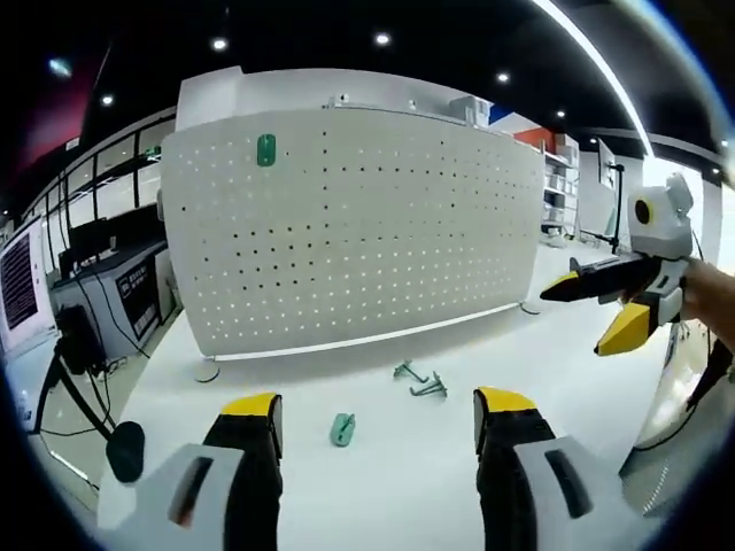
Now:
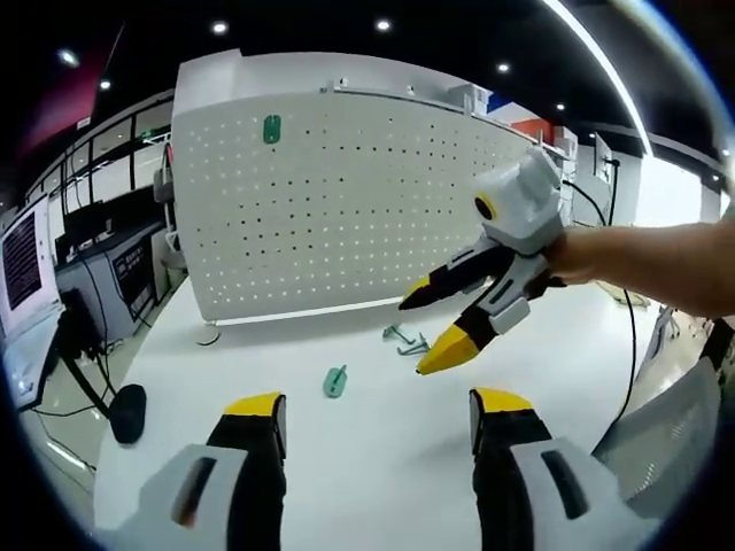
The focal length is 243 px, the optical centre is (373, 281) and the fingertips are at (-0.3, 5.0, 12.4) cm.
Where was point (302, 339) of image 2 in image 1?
[306, 378]
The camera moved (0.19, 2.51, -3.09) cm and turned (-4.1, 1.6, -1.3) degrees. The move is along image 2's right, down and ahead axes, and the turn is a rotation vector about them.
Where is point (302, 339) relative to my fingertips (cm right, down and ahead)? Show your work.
Match in image 1: (306, 378)
Lens distortion: too large to triangulate
Depth ≈ 36.6 cm
Right of the camera ≈ -11.3 cm
Down from the camera ≈ 9.2 cm
Offset = (right, down, depth) - fingertips = (-11.3, 9.2, 36.6) - (-0.3, 5.0, 12.4) = (-11.0, 4.2, 24.2) cm
Is that point where the fingertips would close? no
